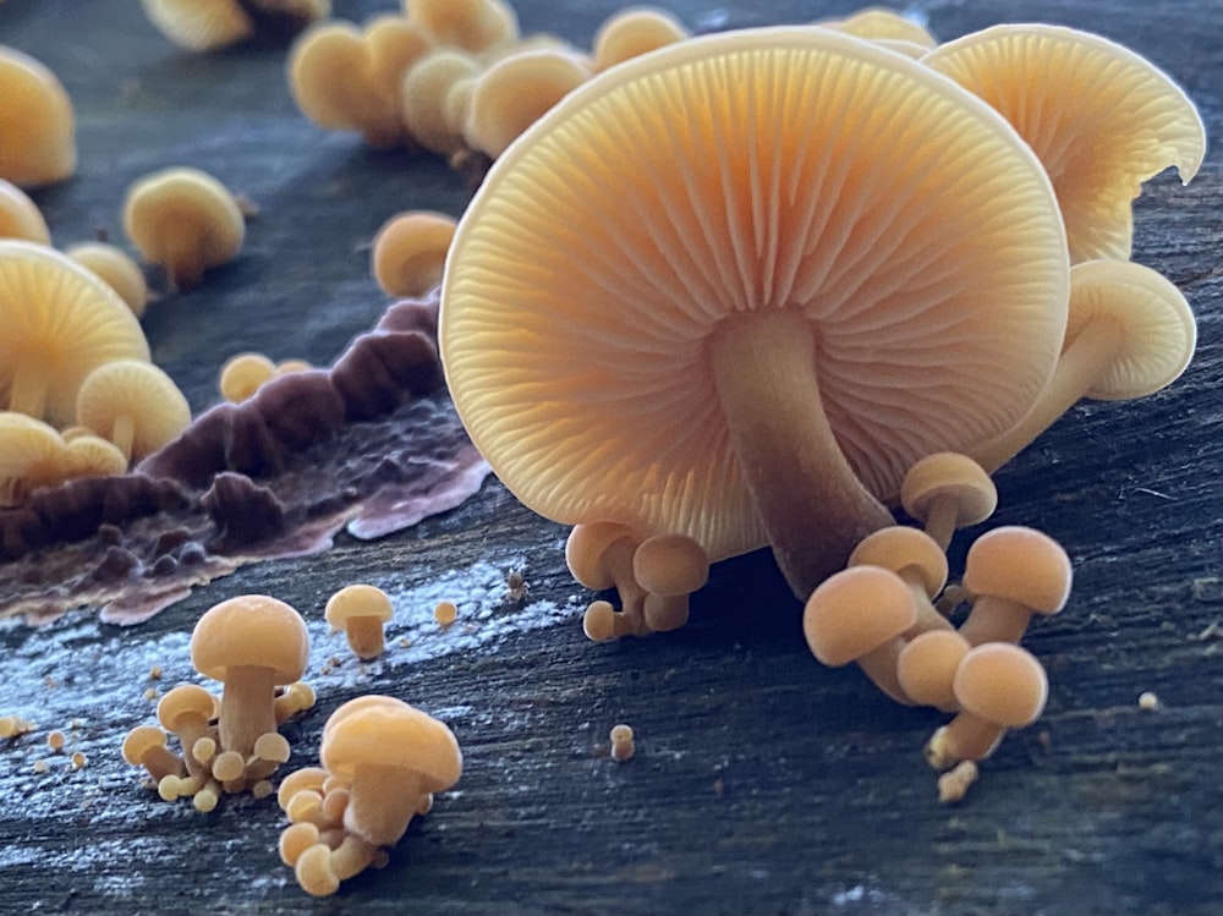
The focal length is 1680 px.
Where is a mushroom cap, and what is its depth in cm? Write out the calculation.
Pixel: (747, 239)
Opposite edges: (444, 351), (1051, 195)
Size in pixels = √((1051 − 444)² + (351 − 195)²) = 627 px
Real size ≈ 3.9 cm
Depth = focal length × real size / size in pixels = 1680 × 3.9 / 627 = 10.4 cm
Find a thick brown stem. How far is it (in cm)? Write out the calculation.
Pixel: (791, 448)
Opposite edges: (747, 318), (831, 572)
Size in pixels = √((831 − 747)² + (572 − 318)²) = 268 px
Real size ≈ 1.7 cm
Depth = focal length × real size / size in pixels = 1680 × 1.7 / 268 = 10.7 cm
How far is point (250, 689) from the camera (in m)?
0.114
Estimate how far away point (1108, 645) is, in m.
0.103
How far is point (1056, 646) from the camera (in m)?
0.103
